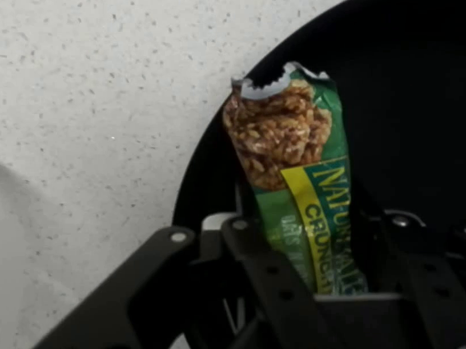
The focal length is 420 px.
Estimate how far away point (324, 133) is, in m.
0.15
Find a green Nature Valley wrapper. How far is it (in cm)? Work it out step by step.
Pixel: (281, 116)
Edges: (256, 198), (349, 170)
Size in the image = sqrt((349 - 256)^2 + (198 - 170)^2) = 97 px
Actual size: about 3.4 cm
Distance = focal length * actual size / size in the image = 420 * 3.4 / 97 = 14.7 cm
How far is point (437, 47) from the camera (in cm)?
23.7
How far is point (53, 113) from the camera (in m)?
0.25
